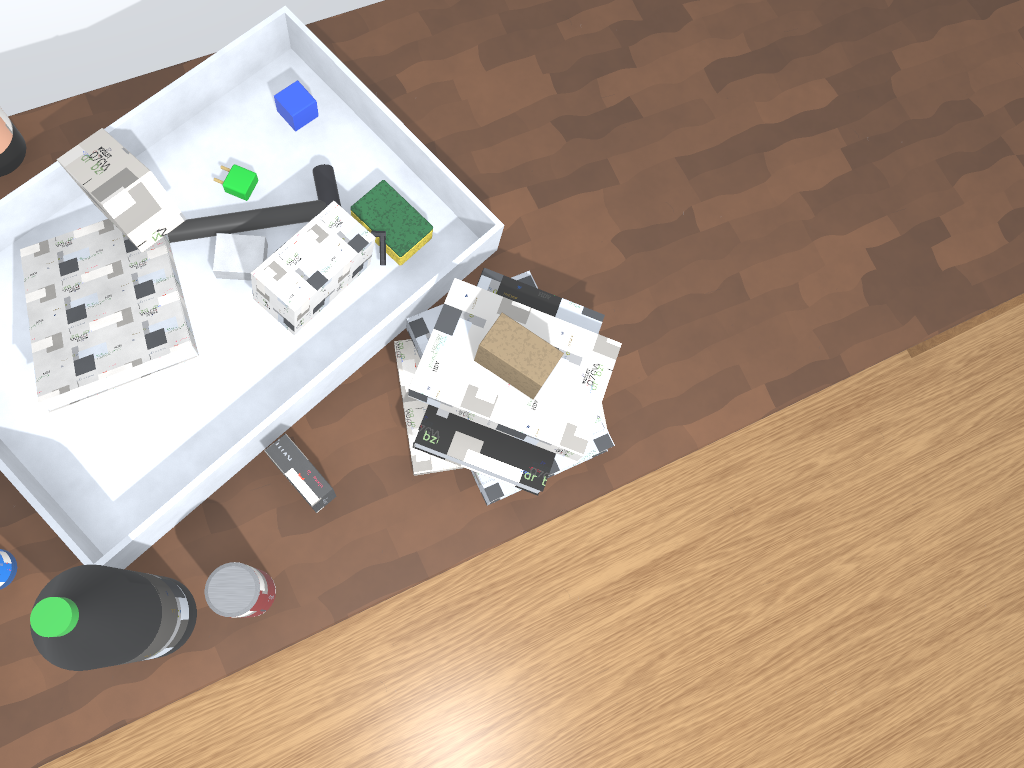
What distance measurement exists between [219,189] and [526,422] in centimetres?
50.4

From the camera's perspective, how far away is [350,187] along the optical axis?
112.3cm

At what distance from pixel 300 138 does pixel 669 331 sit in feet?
1.787

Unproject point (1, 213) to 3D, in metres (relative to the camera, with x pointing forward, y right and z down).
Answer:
(0.990, -0.584, -0.195)

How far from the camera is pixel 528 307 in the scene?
0.990 m

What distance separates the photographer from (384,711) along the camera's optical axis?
5.401 feet

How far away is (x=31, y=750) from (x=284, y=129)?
2.558 ft

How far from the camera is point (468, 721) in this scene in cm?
166.2

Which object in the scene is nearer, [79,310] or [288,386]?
[79,310]

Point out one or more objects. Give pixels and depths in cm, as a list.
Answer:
- bottle [110,617]: 71.5 cm
- block [238,255]: 105.1 cm

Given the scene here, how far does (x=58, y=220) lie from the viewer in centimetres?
105.9

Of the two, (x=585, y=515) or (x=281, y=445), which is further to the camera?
(x=585, y=515)

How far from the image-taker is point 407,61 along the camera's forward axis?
118.6 centimetres

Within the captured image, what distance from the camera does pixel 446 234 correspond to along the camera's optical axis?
1.124 m

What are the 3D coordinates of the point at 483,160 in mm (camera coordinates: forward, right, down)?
(1162, -38, -300)

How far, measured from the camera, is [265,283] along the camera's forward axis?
95.5 cm

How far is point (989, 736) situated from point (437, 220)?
1584 mm

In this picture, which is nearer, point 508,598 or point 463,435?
point 463,435
